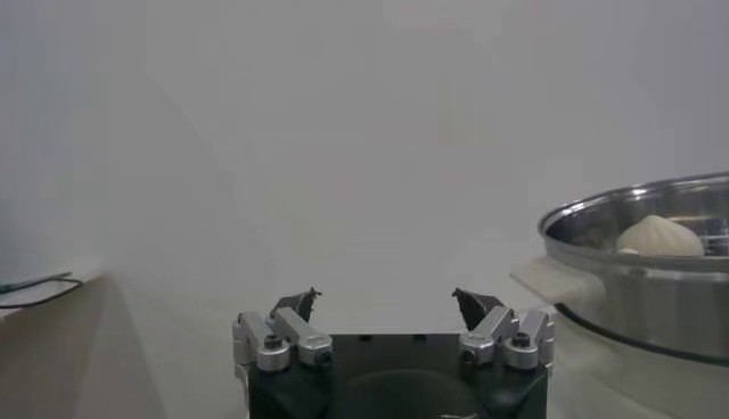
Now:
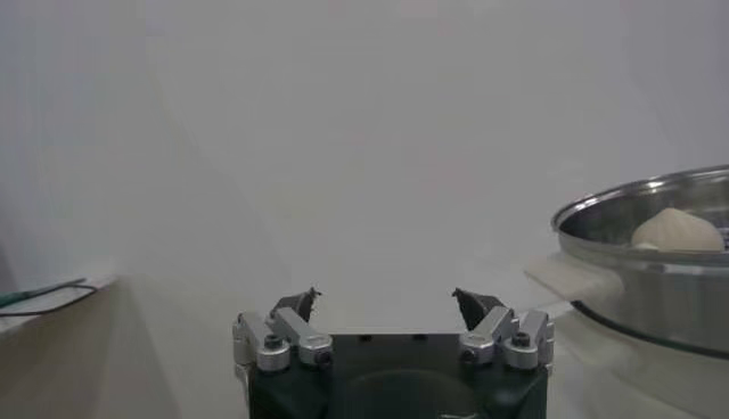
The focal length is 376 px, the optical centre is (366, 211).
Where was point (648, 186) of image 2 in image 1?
[633, 193]
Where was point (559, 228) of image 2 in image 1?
[545, 232]
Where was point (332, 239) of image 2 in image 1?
[321, 238]
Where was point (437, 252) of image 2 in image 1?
[427, 253]
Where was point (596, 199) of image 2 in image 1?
[582, 205]
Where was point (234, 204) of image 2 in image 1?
[224, 200]
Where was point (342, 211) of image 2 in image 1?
[332, 210]
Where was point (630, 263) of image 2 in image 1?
[613, 267]
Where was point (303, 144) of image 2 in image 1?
[295, 142]
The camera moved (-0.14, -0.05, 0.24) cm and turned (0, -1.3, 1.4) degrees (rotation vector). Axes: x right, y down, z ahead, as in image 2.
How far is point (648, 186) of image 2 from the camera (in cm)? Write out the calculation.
Match in image 1: (633, 193)
Lens distortion: small
With the camera's turn undone = (633, 193) rotated by (0, 1.3, -1.4) degrees = (646, 186)
Parallax in x = 646 - 648 = -2 px, too small to triangulate
Depth ≈ 43.3 cm
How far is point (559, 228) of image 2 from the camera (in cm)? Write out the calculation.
Match in image 1: (545, 232)
Lens distortion: small
With the camera's turn undone = (545, 232) rotated by (0, 1.3, -1.4) degrees = (556, 228)
Parallax in x = 556 - 559 = -3 px, too small to triangulate
Depth ≈ 38.8 cm
